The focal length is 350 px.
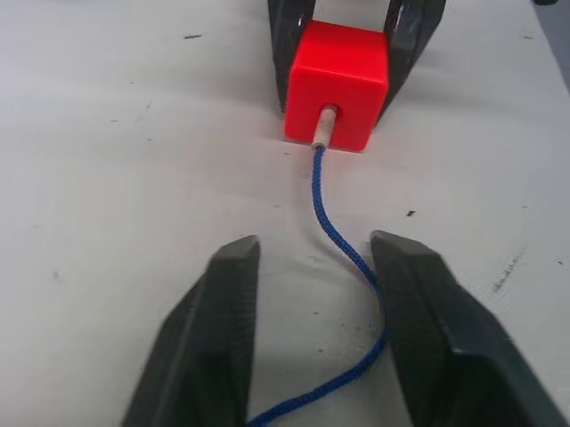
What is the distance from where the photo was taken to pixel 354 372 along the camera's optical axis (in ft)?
0.276

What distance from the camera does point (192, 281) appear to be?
9.4 centimetres

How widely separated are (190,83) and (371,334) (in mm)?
110

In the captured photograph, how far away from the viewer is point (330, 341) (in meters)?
0.088

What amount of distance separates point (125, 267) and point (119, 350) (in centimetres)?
2.2

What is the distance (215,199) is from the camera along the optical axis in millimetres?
108

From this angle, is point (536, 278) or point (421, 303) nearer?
point (421, 303)

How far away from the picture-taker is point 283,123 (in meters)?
0.126

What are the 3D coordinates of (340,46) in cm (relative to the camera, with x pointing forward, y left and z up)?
(10.6, -1.7, 5.0)

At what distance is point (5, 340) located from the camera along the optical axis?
0.084 meters

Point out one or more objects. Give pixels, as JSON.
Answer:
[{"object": "lace", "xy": [334, 231]}]

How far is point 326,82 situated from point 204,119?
1.90 inches

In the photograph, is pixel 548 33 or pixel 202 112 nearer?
pixel 202 112

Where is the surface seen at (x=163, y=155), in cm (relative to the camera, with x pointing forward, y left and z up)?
(11.6, 4.1, 1.9)

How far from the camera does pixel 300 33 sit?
0.112 metres

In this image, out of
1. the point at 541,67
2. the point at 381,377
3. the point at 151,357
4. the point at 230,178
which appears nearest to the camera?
the point at 151,357

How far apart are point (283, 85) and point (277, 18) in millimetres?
21

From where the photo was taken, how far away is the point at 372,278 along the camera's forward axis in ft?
0.317
